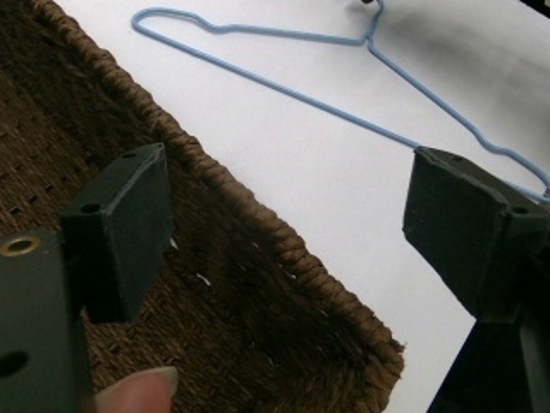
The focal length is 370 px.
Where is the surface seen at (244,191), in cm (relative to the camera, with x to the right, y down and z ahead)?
(-1.0, -0.5, 12.2)

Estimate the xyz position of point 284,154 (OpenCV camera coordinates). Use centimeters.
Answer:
(0.7, -4.0, 28.5)

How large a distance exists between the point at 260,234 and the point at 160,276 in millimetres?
116

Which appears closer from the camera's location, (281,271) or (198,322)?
(281,271)

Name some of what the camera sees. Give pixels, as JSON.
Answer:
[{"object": "hanger", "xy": [282, 86]}]

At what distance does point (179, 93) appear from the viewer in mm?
288

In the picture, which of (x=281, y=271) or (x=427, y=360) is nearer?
(x=281, y=271)

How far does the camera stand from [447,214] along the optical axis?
9.5 centimetres

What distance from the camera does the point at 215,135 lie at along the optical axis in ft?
0.912

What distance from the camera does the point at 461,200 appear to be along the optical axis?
0.089 m

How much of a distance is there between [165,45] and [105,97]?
0.188 m

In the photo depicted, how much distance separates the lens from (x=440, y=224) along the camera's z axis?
98 mm

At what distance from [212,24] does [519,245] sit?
32.4 centimetres

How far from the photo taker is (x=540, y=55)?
0.429 metres

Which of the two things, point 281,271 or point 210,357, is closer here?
point 281,271

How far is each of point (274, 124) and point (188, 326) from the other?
0.546ft

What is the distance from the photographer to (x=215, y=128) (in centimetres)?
28.1

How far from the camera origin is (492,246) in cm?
7.9
